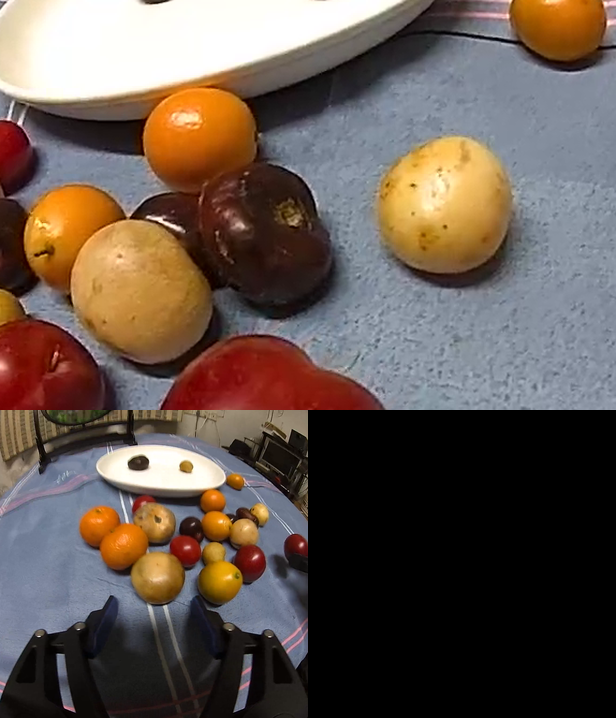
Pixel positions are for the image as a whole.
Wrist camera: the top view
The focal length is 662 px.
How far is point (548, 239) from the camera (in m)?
0.183
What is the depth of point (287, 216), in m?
0.181
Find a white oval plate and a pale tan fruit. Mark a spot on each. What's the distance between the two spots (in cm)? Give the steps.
White oval plate: at (393, 9), depth ≈ 22.8 cm
Pale tan fruit: at (443, 205), depth ≈ 16.4 cm
Offset across the image ≈ 8.3 cm
Depth offset = 22.8 − 16.4 = 6.4 cm
Straight-line distance = √(offset across the image² + depth offset²) = √(8.3² + 6.4²) = 10.5 cm
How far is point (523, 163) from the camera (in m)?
0.205
